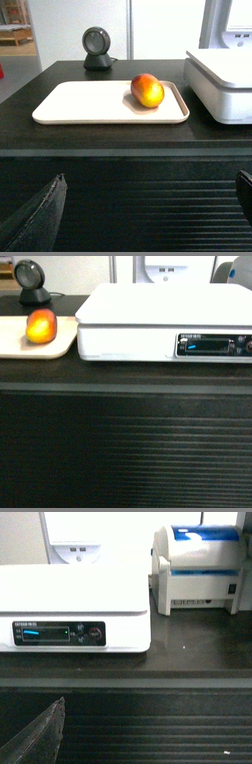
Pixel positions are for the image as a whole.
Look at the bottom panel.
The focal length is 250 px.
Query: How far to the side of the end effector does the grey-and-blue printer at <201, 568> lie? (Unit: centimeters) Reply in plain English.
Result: The sideways correction needed to align the end effector with the grey-and-blue printer at <201, 568> is 10.5 cm right.
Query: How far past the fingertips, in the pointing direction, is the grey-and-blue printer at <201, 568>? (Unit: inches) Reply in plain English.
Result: In the pointing direction, the distance still to close between the jaws and the grey-and-blue printer at <201, 568> is 16.5 in.
